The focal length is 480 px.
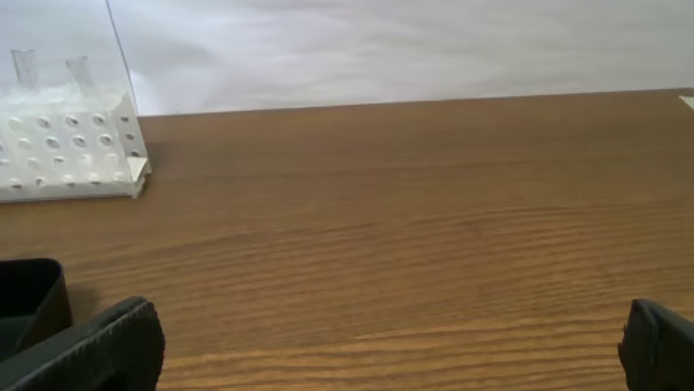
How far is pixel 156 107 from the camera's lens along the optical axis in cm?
61.6

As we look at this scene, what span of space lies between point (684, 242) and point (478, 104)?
0.315 m

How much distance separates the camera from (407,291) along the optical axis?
1.132ft

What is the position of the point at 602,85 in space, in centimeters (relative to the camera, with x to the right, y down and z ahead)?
(36.4, -15.6, 63.9)

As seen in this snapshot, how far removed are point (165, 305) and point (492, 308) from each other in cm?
22.7

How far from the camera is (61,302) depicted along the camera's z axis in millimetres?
311

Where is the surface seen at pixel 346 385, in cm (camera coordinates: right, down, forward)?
(0.0, 11.2, 28.4)

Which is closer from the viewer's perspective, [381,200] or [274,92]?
[381,200]

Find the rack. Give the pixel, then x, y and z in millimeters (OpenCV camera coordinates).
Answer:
[35, 149], at (-269, -40, 438)

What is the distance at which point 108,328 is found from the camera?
0.286 ft

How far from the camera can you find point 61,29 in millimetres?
559

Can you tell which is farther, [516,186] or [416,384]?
[516,186]

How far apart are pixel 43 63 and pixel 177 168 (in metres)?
0.228

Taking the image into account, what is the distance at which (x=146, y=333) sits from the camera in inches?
3.74

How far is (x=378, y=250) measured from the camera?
38.4 centimetres

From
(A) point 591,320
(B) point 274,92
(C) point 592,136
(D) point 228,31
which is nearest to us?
(A) point 591,320

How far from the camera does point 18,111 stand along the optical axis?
1.393 ft

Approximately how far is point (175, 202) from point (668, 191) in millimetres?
469
